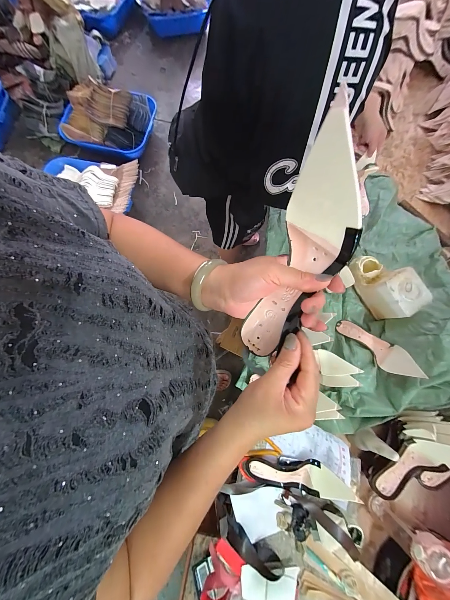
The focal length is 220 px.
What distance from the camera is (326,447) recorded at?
0.56 m

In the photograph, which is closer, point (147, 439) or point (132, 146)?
point (147, 439)

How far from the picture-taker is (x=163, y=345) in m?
0.24

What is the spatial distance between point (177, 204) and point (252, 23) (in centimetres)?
135.3

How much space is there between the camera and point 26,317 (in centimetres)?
14.2

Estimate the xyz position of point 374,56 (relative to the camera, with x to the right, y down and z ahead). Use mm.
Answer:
(186, -303, 270)

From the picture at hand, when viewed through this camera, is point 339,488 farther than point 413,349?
No

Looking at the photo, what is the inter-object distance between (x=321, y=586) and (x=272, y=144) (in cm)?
102.6

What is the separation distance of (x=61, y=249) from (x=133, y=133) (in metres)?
1.81

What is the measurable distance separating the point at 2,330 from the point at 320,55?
20.44 inches

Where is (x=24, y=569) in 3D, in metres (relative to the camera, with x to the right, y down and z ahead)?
(-0.101, 0.135, 0.109)

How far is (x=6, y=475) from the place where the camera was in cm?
11.8

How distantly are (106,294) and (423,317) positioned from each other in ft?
2.64

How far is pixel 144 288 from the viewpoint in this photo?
22.1 cm

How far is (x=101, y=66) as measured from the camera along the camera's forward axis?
179.6 centimetres

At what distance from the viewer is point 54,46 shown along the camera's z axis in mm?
1455

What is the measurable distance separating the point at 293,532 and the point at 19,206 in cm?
78.0

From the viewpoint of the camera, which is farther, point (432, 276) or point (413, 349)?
point (432, 276)

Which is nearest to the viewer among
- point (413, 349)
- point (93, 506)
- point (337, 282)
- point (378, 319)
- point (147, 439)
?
point (93, 506)

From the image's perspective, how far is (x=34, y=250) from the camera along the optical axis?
15.6cm

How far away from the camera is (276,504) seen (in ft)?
1.77

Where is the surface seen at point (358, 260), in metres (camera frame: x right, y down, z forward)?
(0.424, -0.126, 0.691)

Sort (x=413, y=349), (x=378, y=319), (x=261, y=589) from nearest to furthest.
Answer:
(x=261, y=589) → (x=413, y=349) → (x=378, y=319)
